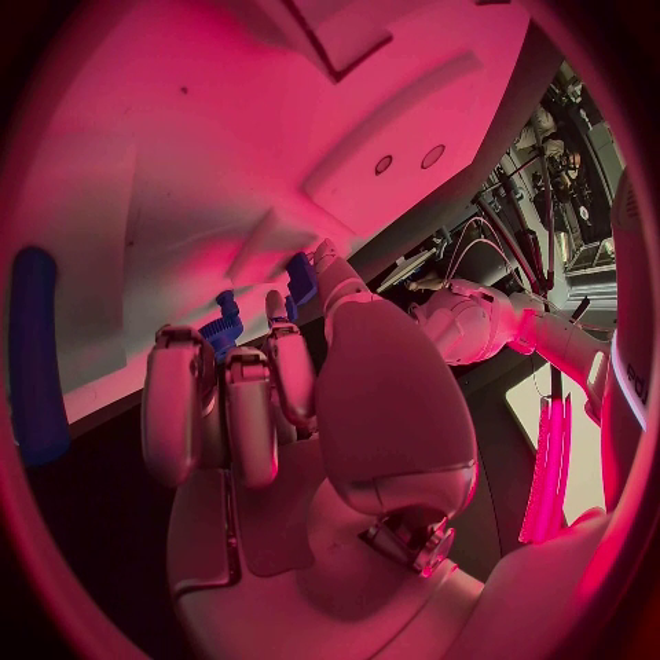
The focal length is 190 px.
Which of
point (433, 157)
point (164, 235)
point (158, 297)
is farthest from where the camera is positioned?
point (433, 157)

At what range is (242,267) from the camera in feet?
0.338

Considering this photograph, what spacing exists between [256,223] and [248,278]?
3.5 centimetres

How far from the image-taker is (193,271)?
84 mm

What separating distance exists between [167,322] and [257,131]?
0.364 feet

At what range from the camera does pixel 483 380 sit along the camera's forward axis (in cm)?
207.9

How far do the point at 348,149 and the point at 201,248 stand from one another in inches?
3.13

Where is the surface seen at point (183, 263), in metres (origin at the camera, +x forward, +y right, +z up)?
(0.074, -0.070, 0.026)

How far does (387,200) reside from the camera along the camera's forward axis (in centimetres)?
13.2

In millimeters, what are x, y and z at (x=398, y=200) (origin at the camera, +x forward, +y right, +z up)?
(144, 66, 93)

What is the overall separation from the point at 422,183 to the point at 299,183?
12.4 cm

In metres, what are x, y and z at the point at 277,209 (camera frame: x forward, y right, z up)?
(0.087, -0.025, 0.050)

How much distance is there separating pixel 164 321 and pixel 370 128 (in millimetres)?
148

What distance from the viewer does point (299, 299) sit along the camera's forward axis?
0.126 meters

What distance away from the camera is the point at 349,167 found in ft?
0.255

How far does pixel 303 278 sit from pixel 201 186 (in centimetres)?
8.0

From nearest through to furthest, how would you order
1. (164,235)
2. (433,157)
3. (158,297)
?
(164,235) < (158,297) < (433,157)

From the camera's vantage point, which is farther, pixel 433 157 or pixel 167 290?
pixel 433 157

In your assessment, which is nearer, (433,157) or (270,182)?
(270,182)

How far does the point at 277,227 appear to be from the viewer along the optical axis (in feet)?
0.299

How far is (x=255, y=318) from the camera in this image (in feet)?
0.733

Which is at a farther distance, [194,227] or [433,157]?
[433,157]

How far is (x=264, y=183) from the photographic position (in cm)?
7.0
